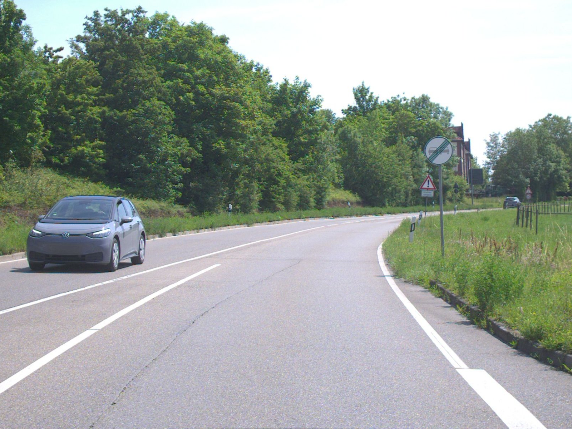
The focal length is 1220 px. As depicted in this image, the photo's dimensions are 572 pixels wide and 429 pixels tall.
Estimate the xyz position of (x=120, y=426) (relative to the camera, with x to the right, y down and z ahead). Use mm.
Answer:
(-1114, 1420, 8235)

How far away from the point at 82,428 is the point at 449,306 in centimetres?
1032

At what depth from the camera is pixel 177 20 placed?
76.1 m

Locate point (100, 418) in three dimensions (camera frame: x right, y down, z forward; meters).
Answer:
(-1.30, 1.42, 8.60)

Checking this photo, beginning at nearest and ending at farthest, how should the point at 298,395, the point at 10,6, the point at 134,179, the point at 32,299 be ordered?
the point at 298,395 → the point at 32,299 → the point at 10,6 → the point at 134,179

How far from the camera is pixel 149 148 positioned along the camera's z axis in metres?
67.3

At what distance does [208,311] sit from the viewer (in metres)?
16.6

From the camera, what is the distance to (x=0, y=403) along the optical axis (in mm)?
9050

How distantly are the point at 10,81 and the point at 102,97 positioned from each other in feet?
39.2

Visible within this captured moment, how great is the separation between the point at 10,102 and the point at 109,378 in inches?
1812

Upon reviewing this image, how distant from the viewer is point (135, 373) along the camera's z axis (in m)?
10.7

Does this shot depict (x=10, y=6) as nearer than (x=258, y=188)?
Yes

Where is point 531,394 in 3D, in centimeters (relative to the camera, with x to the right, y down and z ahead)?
(194, 141, 972)

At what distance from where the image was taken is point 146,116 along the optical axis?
66282 mm

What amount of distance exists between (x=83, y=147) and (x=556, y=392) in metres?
57.9

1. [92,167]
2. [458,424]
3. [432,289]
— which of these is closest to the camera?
[458,424]

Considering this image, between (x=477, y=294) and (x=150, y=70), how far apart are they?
172 feet

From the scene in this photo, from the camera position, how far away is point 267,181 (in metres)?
79.1

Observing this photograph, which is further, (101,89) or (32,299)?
(101,89)

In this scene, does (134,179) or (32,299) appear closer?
(32,299)

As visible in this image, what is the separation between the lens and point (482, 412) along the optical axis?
885cm

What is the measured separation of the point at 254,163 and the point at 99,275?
54123 millimetres

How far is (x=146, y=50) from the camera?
69.1 meters
